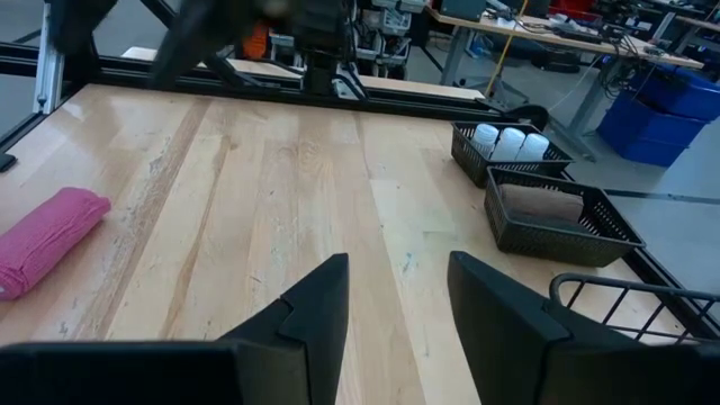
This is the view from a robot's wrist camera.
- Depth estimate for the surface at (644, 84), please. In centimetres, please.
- 267.0 centimetres
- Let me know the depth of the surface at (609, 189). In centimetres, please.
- 244.7 centimetres
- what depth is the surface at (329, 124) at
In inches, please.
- 23.3 inches
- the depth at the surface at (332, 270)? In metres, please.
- 0.090 metres
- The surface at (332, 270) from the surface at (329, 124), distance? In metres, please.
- 0.524 metres
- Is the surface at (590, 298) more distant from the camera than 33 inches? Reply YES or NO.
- NO
